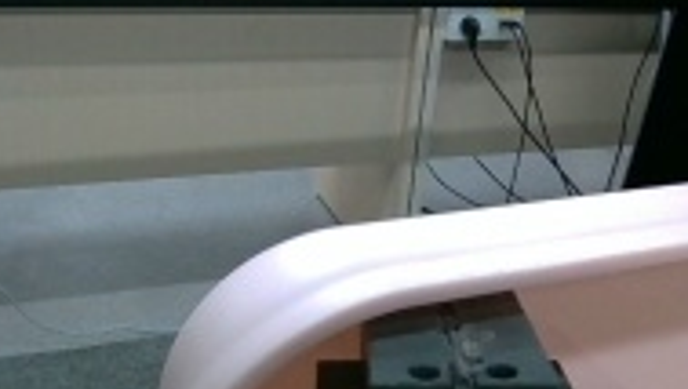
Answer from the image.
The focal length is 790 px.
**Which sits in front relative to the camera, the spot at (67, 281) or the spot at (402, 336)?**
the spot at (402, 336)

**Please tell me the depth of the spot at (20, 85) as seen from the camera. Answer in metres.**
around 1.39 m

**Please estimate how far the spot at (107, 256) lies from the spot at (402, 336). Answer in metres.**
around 1.91 m

**What's the depth to the spot at (289, 52)? Answer in metres.**
around 1.50 m

